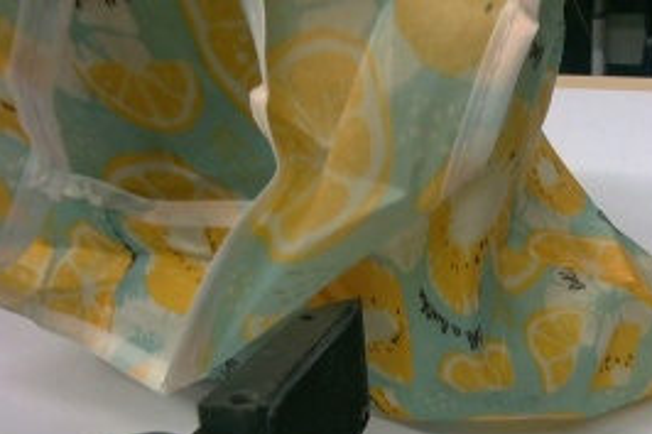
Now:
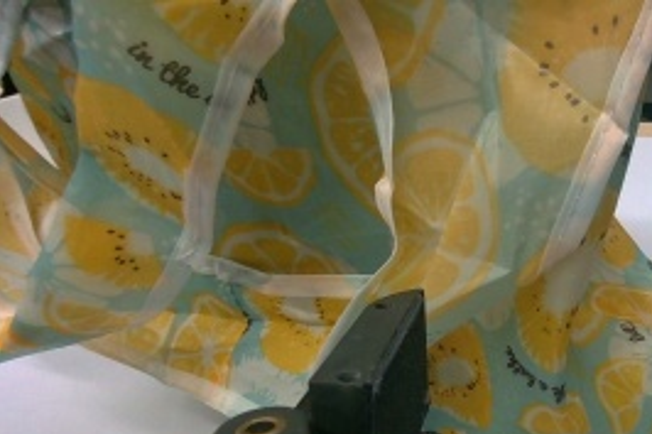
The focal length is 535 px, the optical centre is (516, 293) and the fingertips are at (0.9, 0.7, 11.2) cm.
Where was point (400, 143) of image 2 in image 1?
[281, 44]
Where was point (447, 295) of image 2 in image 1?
[336, 222]
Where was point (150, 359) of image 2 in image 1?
[27, 300]
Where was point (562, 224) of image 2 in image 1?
[465, 136]
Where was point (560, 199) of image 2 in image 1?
[461, 106]
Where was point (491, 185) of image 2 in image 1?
[383, 90]
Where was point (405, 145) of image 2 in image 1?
[288, 48]
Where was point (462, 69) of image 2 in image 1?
out of view
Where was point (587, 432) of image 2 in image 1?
[510, 383]
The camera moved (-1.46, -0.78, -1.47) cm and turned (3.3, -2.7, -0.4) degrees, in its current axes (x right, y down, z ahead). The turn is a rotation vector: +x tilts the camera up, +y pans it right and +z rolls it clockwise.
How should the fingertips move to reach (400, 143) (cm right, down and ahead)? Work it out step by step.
In image 1: (281, 44)
Lens distortion: small
With the camera's turn undone = (281, 44) rotated by (-3.3, 2.7, 0.4) degrees = (317, 83)
Disparity in x = 317 − 400 = -83 px
Pixels from centre = 317 − 516 = -199 px
Depth = (focal length × move right − pixels from centre × move ahead) ÷ disparity = (535 × (-1.46) − (-199) × (-1.47)) ÷ (-83) = (-781.1 − 292.53) ÷ (-83) = -1073.63 ÷ (-83) = 12.9 cm
Right of the camera = (x − centre x) × depth ÷ focal length = (400 − 516) × 12.9 ÷ 535 = -2.8 cm
Down from the camera = (y − centre y) × depth ÷ focal length = (143 − 293) × 12.9 ÷ 535 = -3.6 cm
Offset = (right, down, depth) − fingertips = (-2.8, -3.6, 12.9) − (0.9, 0.7, 11.2) = (-3.7, -4.3, 1.7) cm
Would the fingertips close on that exact spot? no
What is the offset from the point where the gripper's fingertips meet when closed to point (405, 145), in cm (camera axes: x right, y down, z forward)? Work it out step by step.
In image 1: (288, 48)
Lens distortion: small
With the camera's turn undone = (288, 48) rotated by (-3.3, 2.7, 0.4) degrees = (324, 87)
Disparity in x = 324 − 405 = -81 px
Pixels from centre = 324 − 516 = -192 px
Depth = (focal length × move right − pixels from centre × move ahead) ÷ disparity = (535 × (-1.46) − (-192) × (-1.47)) ÷ (-81) = (-781.1 − 282.24) ÷ (-81) = -1063.34 ÷ (-81) = 13.1 cm
Right of the camera = (x − centre x) × depth ÷ focal length = (405 − 516) × 13.1 ÷ 535 = -2.7 cm
Down from the camera = (y − centre y) × depth ÷ focal length = (145 − 293) × 13.1 ÷ 535 = -3.6 cm
Offset = (right, down, depth) − fingertips = (-2.7, -3.6, 13.1) − (0.9, 0.7, 11.2) = (-3.6, -4.3, 1.9) cm
Would the fingertips close on that exact spot? no
